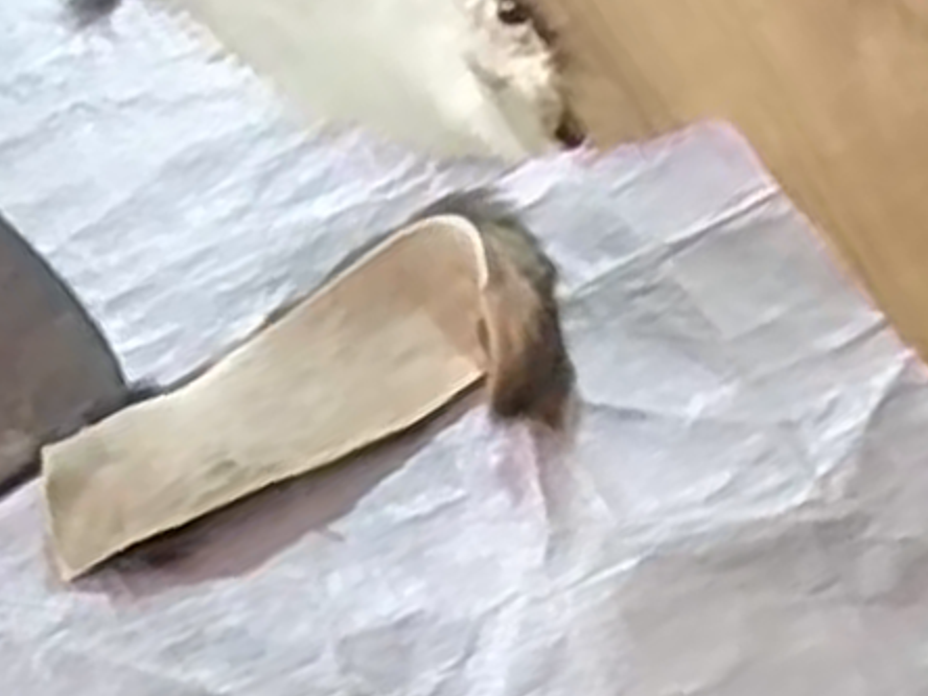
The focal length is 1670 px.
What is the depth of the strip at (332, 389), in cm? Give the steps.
Edges: (38, 483), (553, 292)
Actual size ~ 17.1 cm
Apparent size = sqrt((553 - 38)**2 + (483 - 292)**2) = 549 px
Depth = focal length * actual size / apparent size = 1670 * 17.1 / 549 = 52.0 cm
